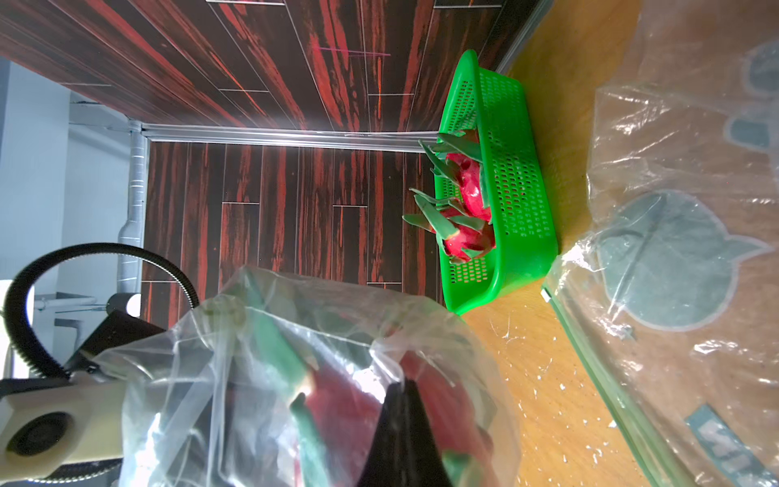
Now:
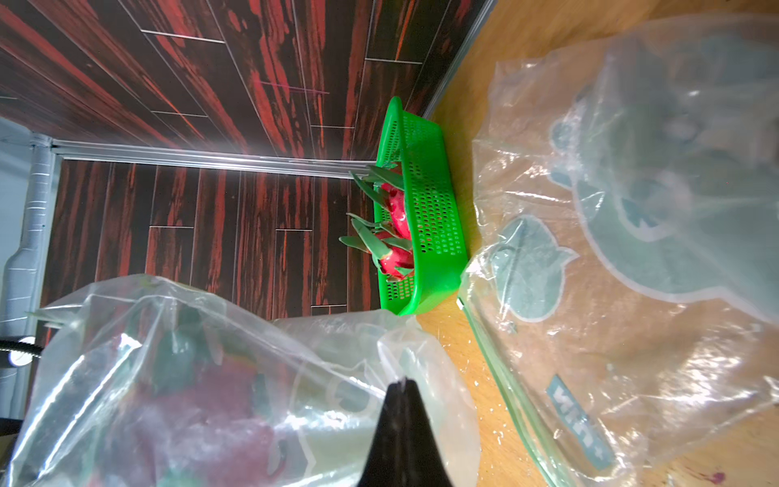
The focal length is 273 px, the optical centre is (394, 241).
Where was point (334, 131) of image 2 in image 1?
[392, 100]
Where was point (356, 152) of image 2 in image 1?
[413, 122]
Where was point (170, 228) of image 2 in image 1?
[239, 204]
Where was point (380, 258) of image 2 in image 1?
[445, 238]
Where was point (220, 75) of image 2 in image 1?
[279, 44]
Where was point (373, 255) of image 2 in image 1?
[438, 234]
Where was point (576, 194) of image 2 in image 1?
[774, 159]
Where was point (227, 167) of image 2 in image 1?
[286, 144]
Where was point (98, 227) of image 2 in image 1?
[181, 203]
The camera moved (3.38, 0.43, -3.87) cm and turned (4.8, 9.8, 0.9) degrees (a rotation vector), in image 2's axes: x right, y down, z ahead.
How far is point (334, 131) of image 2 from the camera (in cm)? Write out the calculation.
Same point in image 1: (392, 100)
Lens distortion: small, but non-square pixels can throw off triangulation
Depth: about 72.0 cm
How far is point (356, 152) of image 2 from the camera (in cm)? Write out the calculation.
Same point in image 1: (413, 122)
Lens distortion: small, but non-square pixels can throw off triangulation
Depth: about 85.1 cm
